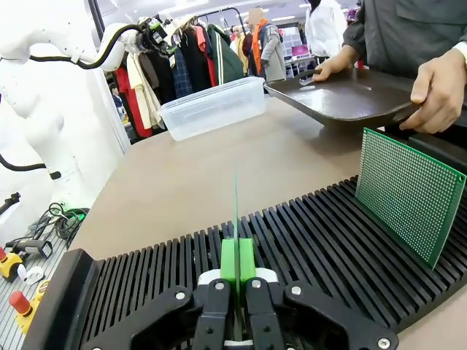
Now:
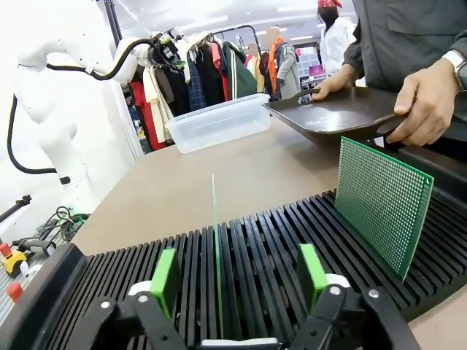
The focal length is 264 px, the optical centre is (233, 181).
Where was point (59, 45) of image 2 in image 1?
[43, 35]
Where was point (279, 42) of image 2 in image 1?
[263, 23]
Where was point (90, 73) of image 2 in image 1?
[75, 62]
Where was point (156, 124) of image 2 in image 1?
[141, 110]
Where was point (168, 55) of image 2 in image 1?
[157, 41]
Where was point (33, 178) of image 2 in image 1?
[20, 175]
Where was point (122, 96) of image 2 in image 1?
[105, 84]
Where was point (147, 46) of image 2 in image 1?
[135, 32]
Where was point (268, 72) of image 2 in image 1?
[252, 53]
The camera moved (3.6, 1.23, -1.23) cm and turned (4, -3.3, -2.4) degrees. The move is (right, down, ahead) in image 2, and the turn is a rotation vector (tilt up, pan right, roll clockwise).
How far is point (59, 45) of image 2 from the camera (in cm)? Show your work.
In image 1: (43, 35)
Lens distortion: too large to triangulate
Depth by eye ≈ 70.5 cm
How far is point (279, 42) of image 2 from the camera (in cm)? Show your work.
In image 1: (263, 23)
Lens distortion: too large to triangulate
Depth by eye ≈ 306.9 cm
